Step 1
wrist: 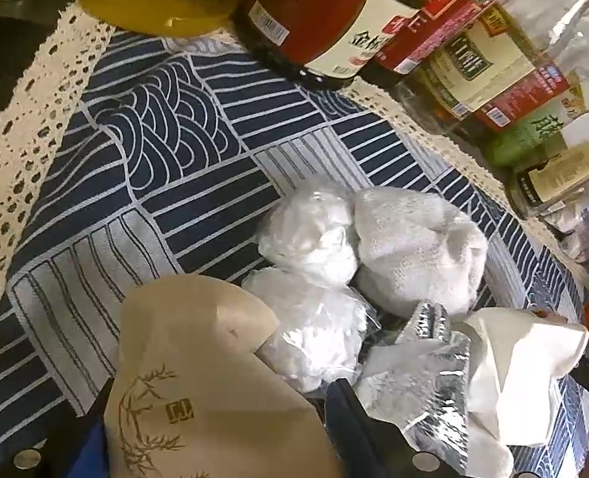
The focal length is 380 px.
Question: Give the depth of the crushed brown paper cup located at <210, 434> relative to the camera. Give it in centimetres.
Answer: 8.3

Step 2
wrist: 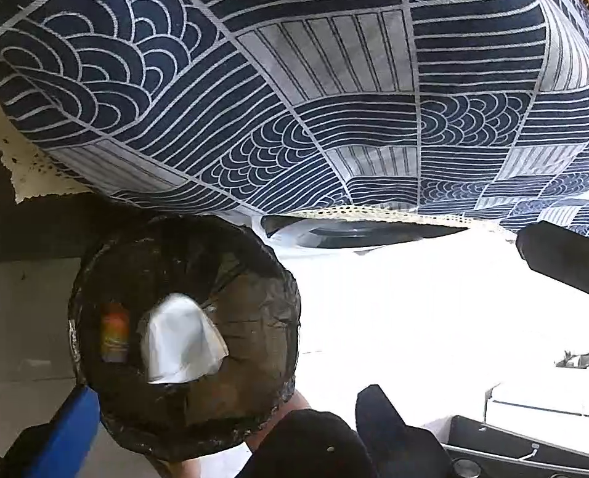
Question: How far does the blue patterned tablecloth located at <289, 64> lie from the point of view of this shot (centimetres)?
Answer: 17.4

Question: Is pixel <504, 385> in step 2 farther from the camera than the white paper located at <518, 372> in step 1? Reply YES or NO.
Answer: YES

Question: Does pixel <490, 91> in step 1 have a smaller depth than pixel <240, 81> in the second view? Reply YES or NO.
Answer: NO

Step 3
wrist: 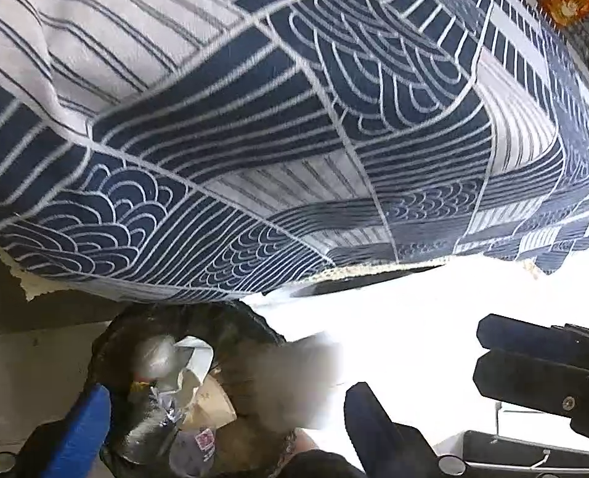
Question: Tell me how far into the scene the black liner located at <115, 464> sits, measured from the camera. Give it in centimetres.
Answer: 31.4

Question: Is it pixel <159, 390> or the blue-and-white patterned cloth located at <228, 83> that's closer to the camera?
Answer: blue-and-white patterned cloth located at <228, 83>

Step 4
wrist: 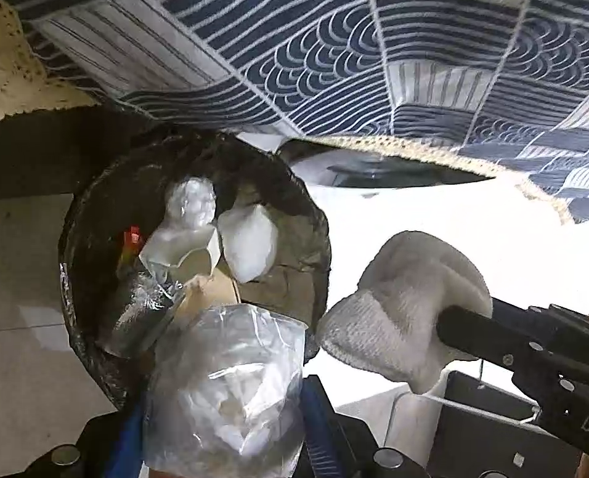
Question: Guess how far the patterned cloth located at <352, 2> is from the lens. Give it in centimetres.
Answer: 14.9

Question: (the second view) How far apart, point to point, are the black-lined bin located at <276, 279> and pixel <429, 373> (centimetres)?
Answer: 100.4

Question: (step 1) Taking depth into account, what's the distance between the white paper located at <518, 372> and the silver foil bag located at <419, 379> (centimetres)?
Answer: 7.2

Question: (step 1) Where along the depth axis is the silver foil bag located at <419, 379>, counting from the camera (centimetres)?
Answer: 15.4

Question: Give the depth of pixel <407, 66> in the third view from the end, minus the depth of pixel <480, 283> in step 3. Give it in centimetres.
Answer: -125.5

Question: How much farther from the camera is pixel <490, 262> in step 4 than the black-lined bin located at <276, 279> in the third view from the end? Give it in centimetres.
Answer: 91.8

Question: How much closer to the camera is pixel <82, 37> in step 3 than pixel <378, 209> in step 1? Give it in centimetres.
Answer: 8.6

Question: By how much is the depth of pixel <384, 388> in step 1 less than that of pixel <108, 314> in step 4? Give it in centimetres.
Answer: 15.1

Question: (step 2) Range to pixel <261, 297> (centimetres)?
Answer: 43.4

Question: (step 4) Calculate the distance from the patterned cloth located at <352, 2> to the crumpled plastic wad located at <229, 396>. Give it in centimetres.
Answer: 16.6

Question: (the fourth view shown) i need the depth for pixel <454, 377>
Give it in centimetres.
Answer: 125.9

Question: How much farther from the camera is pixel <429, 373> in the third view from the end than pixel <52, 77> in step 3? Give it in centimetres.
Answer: 112.0

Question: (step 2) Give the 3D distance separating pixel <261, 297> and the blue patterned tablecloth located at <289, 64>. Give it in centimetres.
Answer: 30.4

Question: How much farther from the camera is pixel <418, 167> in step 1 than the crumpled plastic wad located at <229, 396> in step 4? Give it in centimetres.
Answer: 22.1

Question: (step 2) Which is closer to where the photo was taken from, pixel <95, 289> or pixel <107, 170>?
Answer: pixel <107, 170>

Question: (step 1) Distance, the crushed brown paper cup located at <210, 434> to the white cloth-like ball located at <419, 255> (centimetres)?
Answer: 12.3

